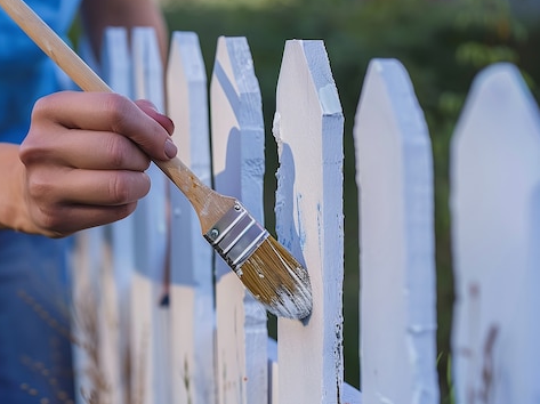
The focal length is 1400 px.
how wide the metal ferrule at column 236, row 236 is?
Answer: approx. 3 cm
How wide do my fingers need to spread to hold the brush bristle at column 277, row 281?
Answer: approx. 3 cm
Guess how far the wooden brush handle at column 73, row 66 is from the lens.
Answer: approx. 78 cm
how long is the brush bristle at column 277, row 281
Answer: approx. 5 cm
